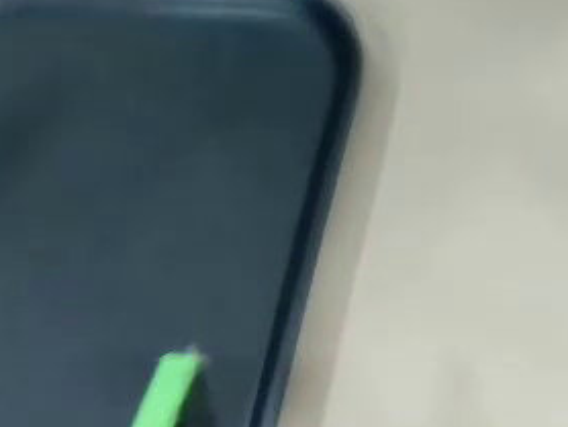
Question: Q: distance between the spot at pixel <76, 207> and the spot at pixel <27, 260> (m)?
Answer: approx. 0.034 meters

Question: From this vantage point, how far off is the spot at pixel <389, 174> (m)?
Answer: approx. 0.296 meters

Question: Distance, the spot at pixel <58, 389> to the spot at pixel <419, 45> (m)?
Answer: approx. 0.217 meters

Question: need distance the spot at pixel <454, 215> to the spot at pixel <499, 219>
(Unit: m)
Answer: approx. 0.018 meters

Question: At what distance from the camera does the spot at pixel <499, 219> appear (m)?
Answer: approx. 0.276 meters

